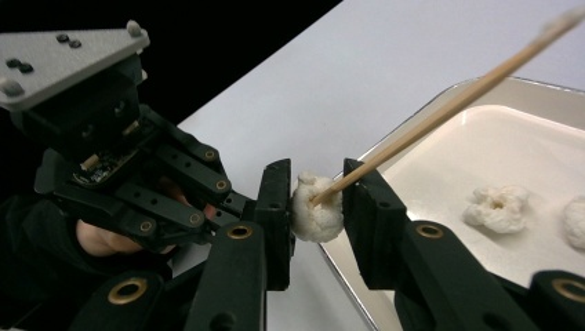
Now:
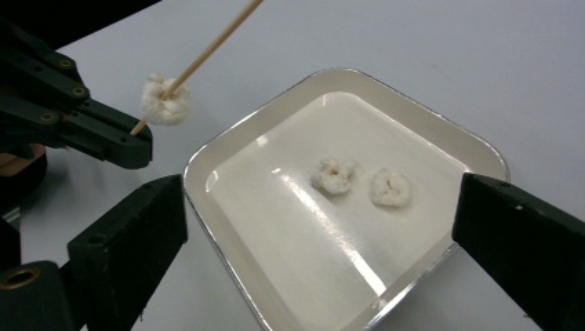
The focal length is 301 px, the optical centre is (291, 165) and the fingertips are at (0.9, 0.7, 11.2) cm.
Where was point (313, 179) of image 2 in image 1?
[468, 215]
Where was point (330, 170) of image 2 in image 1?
[491, 202]
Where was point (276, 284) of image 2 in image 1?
out of view
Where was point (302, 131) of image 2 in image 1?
[439, 158]
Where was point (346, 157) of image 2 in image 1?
[513, 185]
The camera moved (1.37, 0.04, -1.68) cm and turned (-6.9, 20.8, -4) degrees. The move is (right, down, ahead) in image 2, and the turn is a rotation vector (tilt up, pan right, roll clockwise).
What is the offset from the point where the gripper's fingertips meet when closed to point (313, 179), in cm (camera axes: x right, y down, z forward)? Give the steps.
Same point in image 1: (468, 215)
Lens distortion: small
Corrected for the turn = (468, 215) rotated by (6.9, -20.8, 4) degrees = (339, 181)
Parallax in x = 339 − 313 = 26 px
Pixels from centre = 339 − 291 = 48 px
Depth = (focal length × move right − pixels from centre × move ahead) ÷ parallax = (301 × 1.37 − 48 × (-1.68)) ÷ 26 = (412.37 − (-80.64)) ÷ 26 = 493.01 ÷ 26 = 19.0 cm
Right of the camera = (x − centre x) × depth ÷ focal length = (313 − 291) × 19.0 ÷ 301 = 1.4 cm
Down from the camera = (y − centre y) × depth ÷ focal length = (179 − 165) × 19.0 ÷ 301 = 0.9 cm
From the fingertips = (right, down, depth) − fingertips = (1.4, 0.9, 19.0) − (0.9, 0.7, 11.2) = (0.5, 0.2, 7.8) cm
Would the fingertips close on that exact spot? no
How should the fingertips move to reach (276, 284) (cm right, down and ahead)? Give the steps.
Same point in image 1: out of view, so can't triangulate
Depth by eye ≈ 15.8 cm
Right of the camera = (x − centre x) × depth ÷ focal length = (276 − 291) × 15.8 ÷ 301 = -0.8 cm
Down from the camera = (y − centre y) × depth ÷ focal length = (284 − 165) × 15.8 ÷ 301 = 6.2 cm
From the fingertips = (right, down, depth) − fingertips = (-0.8, 6.2, 15.8) − (0.9, 0.7, 11.2) = (-1.7, 5.5, 4.6) cm
Would the fingertips close on that exact spot? no
